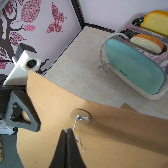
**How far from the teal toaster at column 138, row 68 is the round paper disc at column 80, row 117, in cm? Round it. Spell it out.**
thirty-three centimetres

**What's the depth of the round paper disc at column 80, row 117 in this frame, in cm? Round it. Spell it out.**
eleven centimetres

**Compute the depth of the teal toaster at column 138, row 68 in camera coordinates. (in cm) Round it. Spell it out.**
thirty-six centimetres

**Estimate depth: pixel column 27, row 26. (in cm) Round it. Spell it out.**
fifty-three centimetres

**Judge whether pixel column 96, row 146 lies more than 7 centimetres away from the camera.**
yes

